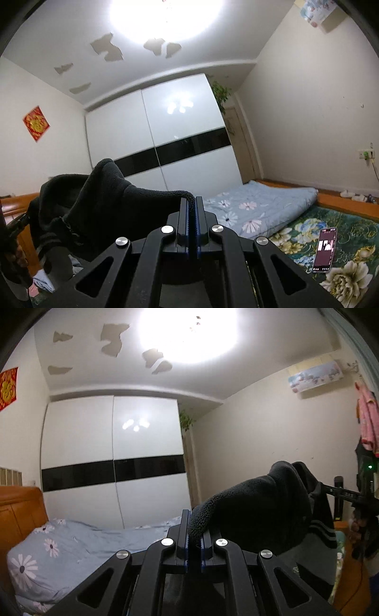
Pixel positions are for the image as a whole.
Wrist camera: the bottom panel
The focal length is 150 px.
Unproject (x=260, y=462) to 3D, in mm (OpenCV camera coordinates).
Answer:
(1154, -212, 2243)

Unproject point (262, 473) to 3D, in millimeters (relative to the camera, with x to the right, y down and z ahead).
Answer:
(1187, -33, 2222)

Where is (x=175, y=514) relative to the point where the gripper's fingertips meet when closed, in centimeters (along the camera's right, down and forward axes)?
(-22.8, 52.8, 189.8)

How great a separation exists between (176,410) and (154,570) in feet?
7.791

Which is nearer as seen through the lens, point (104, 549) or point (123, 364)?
point (104, 549)

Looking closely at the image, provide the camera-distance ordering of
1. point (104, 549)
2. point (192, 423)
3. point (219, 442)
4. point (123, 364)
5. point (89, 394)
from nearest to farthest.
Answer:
point (104, 549), point (123, 364), point (89, 394), point (219, 442), point (192, 423)

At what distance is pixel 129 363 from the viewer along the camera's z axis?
1.272m

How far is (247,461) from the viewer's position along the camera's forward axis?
246.3 centimetres

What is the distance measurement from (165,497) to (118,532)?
84.1 centimetres

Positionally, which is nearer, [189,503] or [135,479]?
[135,479]

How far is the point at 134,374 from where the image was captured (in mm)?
1527

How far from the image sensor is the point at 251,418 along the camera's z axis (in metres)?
2.243

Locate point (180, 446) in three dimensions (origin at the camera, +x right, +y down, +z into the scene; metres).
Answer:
(-0.172, -0.435, 2.153)

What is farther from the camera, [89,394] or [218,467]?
[218,467]

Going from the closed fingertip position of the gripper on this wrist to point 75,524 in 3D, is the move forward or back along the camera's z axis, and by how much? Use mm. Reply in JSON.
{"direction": "forward", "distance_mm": 895}

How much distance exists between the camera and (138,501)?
1772mm

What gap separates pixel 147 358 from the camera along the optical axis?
128.8 centimetres

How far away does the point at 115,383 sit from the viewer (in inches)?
62.65

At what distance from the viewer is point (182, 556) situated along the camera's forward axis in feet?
0.224

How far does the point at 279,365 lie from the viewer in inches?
56.77

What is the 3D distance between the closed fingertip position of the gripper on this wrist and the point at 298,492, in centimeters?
12.9

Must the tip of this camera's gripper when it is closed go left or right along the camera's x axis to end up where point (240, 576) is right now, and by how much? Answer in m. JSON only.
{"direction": "right", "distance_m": 0.021}

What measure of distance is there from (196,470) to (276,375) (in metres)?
2.903

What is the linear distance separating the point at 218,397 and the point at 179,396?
812 mm

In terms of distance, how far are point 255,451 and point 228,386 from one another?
126.4 centimetres

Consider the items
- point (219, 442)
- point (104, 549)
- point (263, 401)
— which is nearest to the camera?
point (104, 549)

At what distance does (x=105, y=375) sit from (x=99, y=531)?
1.923 meters
